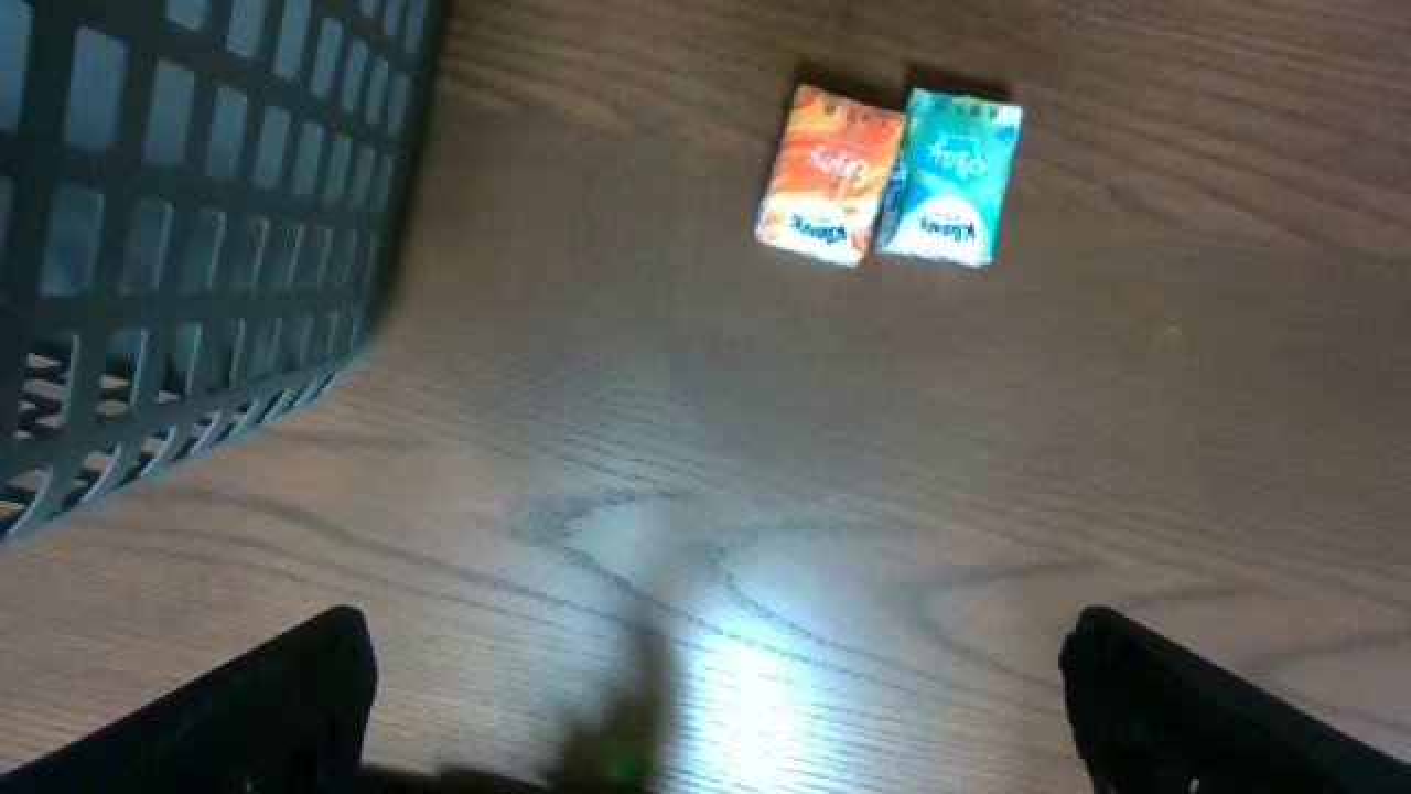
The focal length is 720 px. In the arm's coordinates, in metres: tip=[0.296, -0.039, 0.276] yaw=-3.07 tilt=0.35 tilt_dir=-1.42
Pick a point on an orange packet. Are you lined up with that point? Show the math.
Orange packet: at (834, 162)
Where the gripper would land: (724, 404)
Gap right in the image ≈ 0.050 m
Gap up in the image ≈ 0.118 m
Image right, in the arm's axes = (cos(yaw), sin(yaw)) = (cos(-3.07), sin(-3.07)) = (-0.997, -0.072)
Image up, in the arm's axes = (-sin(yaw), cos(yaw)) = (0.072, -0.997)
Move = gap right × image right + gap up × image up = 0.050 × (-0.997, -0.072) + 0.118 × (0.072, -0.997) = (-0.041, -0.121) m
New position = tip + move = (0.296, -0.039) + (-0.041, -0.121) = (0.255, -0.160) m
Length of the move = √((-0.041)² + (-0.121)²) = 0.128 m
Lined up (within 0.02 m)? 0.128 ≥ 0.02, so no
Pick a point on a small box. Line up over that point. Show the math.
Small box: at (942, 208)
Where the gripper would land: (724, 404)
Gap right in the image ≈ 0.098 m
Gap up in the image ≈ 0.097 m
Image right, in the arm's axes = (cos(yaw), sin(yaw)) = (cos(-3.07), sin(-3.07)) = (-0.997, -0.072)
Image up, in the arm's axes = (-sin(yaw), cos(yaw)) = (0.072, -0.997)
Move = gap right × image right + gap up × image up = 0.098 × (-0.997, -0.072) + 0.097 × (0.072, -0.997) = (-0.091, -0.104) m
New position = tip + move = (0.296, -0.039) + (-0.091, -0.104) = (0.205, -0.143) m
Length of the move = √((-0.091)² + (-0.104)²) = 0.138 m
Lined up already (within 0.02 m)? 0.138 ≥ 0.02, so no
